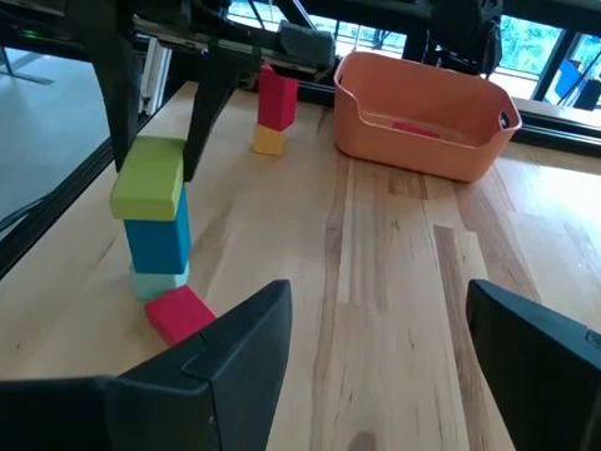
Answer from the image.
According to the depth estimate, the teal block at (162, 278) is 27.7 cm from the camera.
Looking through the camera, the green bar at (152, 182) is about 22.2 cm away.
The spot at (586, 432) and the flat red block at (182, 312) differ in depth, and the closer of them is the spot at (586, 432).
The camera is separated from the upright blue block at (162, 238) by 25.1 cm.
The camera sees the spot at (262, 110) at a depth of 42.3 cm.
